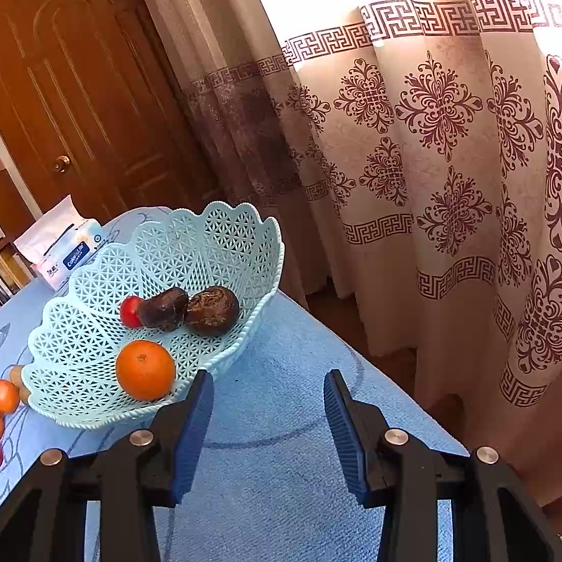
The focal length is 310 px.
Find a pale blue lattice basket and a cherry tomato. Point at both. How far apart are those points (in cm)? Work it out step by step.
Pale blue lattice basket: at (225, 245), depth: about 26.4 cm
Cherry tomato: at (129, 305), depth: about 24.5 cm
Difference in the image plane: about 9.4 cm
Depth difference = 26.4 - 24.5 = 1.9 cm
Straight-line distance = sqrt(difference in the image plane^2 + depth difference^2) = sqrt(9.4^2 + 1.9^2) = 9.6 cm
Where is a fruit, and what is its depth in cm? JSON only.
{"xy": [146, 367], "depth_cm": 17.7}
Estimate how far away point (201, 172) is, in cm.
123.6
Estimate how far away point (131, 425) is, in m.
0.184
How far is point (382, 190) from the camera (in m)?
0.571
